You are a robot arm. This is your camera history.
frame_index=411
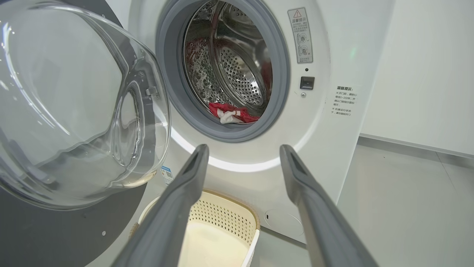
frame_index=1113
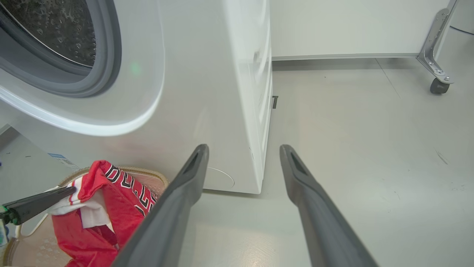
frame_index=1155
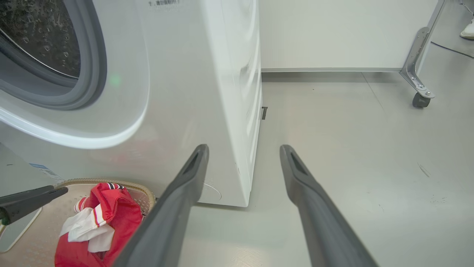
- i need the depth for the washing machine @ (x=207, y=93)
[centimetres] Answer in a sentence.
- Relative to the camera, the washing machine @ (x=207, y=93) sits at a depth of 20.4 centimeters.
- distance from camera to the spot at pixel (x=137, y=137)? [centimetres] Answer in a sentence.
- The camera depth at the spot at pixel (x=137, y=137) is 27.9 centimeters.
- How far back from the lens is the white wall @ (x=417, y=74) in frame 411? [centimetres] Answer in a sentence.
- The distance between the lens and the white wall @ (x=417, y=74) in frame 411 is 61.4 centimeters.
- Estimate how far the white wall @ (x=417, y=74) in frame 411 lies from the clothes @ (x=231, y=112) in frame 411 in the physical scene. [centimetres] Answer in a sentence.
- The clothes @ (x=231, y=112) in frame 411 and the white wall @ (x=417, y=74) in frame 411 are 69.8 centimeters apart.
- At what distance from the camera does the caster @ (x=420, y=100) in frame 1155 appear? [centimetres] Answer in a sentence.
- The photo places the caster @ (x=420, y=100) in frame 1155 at a depth of 57.6 centimeters.
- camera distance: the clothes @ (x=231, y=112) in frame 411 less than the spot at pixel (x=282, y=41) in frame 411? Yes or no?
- no
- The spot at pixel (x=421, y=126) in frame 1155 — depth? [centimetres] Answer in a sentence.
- The distance from the camera to the spot at pixel (x=421, y=126) in frame 1155 comes out to 52.6 centimeters.
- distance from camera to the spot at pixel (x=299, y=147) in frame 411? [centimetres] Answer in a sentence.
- From the lens, the spot at pixel (x=299, y=147) in frame 411 is about 33.6 centimeters away.
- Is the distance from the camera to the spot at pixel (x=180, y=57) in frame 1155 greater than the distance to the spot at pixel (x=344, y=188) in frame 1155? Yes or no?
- no
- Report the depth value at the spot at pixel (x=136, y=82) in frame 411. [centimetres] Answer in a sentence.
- The estimated depth of the spot at pixel (x=136, y=82) in frame 411 from the camera is 28.5 centimeters.
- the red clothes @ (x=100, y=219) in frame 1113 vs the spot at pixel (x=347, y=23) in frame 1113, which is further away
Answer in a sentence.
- Out of the red clothes @ (x=100, y=219) in frame 1113 and the spot at pixel (x=347, y=23) in frame 1113, the one further from the camera is the spot at pixel (x=347, y=23) in frame 1113.
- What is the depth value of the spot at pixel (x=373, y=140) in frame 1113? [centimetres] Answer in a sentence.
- The spot at pixel (x=373, y=140) in frame 1113 sits 47.7 centimeters from the camera.
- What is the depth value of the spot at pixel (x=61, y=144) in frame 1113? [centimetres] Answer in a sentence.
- Seen from the camera, the spot at pixel (x=61, y=144) in frame 1113 lies at a depth of 39.3 centimeters.
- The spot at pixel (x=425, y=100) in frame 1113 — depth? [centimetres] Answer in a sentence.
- Along the camera's viewing axis, the spot at pixel (x=425, y=100) in frame 1113 is 54.6 centimeters out.
